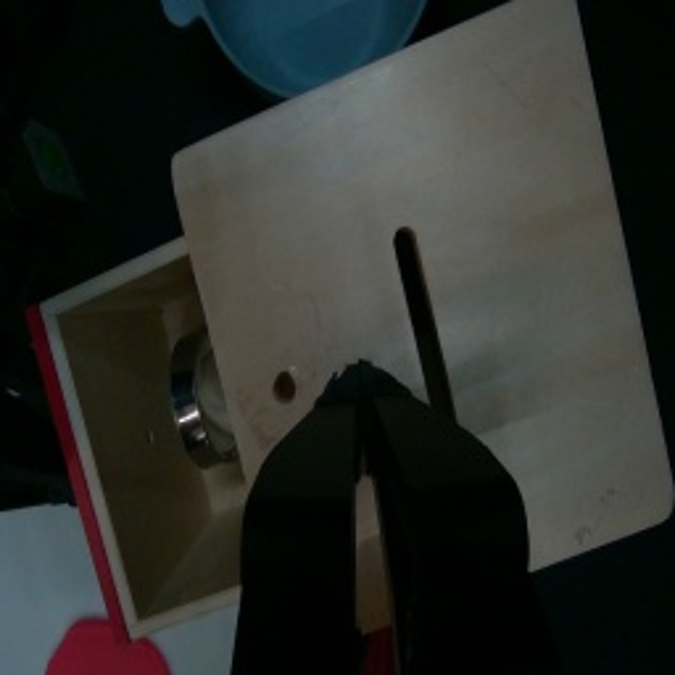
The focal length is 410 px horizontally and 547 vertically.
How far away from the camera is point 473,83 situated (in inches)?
6.08

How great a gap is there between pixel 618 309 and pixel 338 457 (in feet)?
0.429

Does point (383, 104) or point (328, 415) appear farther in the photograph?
point (383, 104)

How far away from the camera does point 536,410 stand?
0.159 meters

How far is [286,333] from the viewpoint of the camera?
16.0 centimetres

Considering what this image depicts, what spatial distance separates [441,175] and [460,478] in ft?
0.340

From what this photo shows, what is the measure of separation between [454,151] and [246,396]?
0.349 ft

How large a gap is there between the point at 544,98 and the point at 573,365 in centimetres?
7.6

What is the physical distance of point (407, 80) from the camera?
0.509 feet

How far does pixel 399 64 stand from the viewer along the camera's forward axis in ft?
0.508

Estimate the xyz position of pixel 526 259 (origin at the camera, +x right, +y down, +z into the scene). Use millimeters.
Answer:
(73, -22, 157)

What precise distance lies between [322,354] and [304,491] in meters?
0.084

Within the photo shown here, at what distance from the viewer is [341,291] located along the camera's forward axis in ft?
0.520

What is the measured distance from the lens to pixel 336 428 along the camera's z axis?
9.8cm

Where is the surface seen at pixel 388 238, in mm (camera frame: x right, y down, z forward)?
(21, -28, 157)

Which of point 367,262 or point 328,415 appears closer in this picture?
point 328,415

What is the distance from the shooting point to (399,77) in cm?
15.5

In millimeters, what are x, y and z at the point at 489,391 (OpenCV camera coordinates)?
(60, 15, 159)

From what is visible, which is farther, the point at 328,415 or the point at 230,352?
the point at 230,352

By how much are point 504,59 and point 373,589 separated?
0.528 feet

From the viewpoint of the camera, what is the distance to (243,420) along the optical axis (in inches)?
6.39
